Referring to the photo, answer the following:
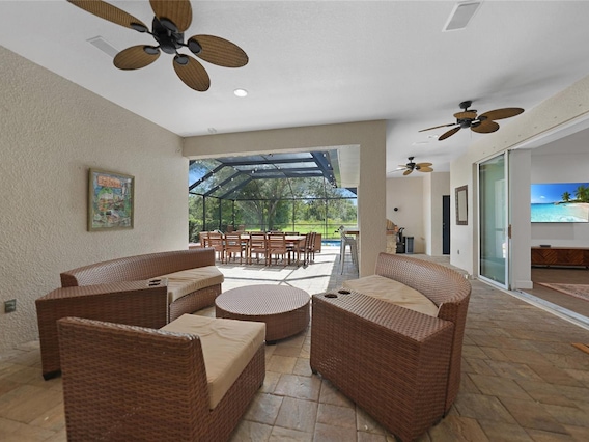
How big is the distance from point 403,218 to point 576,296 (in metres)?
5.68

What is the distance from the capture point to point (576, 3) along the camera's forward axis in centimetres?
183

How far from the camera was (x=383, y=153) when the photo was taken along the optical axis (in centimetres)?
391

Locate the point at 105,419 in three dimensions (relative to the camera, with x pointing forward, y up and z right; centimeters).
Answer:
(113, -92, -87)

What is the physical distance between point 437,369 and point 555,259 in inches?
259

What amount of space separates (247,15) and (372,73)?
4.69 ft

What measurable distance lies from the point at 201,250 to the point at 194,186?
15.1 feet

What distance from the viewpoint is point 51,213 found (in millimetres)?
2632

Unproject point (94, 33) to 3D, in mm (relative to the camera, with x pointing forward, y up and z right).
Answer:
(2093, 1599, -1707)

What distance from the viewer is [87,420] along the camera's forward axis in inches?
45.4

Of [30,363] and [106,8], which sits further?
[30,363]

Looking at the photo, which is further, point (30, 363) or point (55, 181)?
point (55, 181)

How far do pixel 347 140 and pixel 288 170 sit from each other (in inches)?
188

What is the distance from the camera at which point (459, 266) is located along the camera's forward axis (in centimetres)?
596

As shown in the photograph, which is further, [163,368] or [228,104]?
[228,104]

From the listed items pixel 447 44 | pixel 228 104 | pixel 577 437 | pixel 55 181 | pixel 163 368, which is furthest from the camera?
pixel 228 104

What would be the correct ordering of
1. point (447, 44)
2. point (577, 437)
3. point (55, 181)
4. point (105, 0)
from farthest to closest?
point (55, 181), point (447, 44), point (105, 0), point (577, 437)

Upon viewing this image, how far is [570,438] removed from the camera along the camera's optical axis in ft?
4.52

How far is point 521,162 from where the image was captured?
4.12 m

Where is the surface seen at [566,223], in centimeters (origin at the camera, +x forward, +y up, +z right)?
(583, -6, 635)

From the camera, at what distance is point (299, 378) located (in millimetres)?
1899

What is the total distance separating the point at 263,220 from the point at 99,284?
28.6 ft

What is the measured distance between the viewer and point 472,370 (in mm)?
1990
